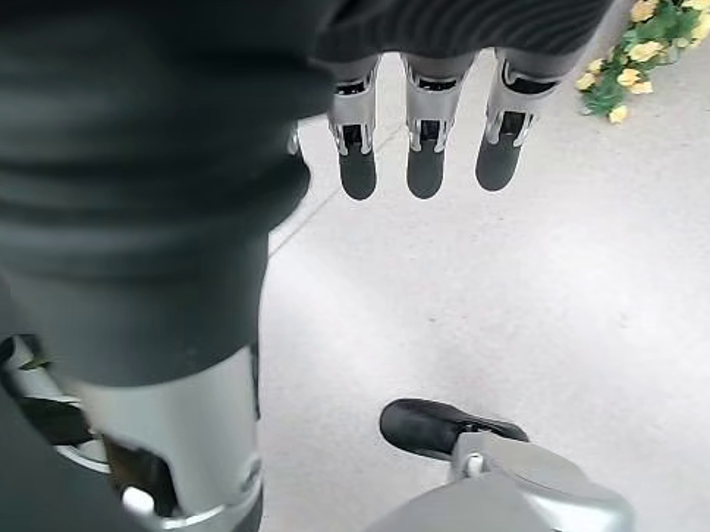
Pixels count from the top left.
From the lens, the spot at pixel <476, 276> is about 606mm away.
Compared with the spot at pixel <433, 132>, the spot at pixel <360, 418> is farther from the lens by 411mm.
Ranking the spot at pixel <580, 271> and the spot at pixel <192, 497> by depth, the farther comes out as the spot at pixel <580, 271>.
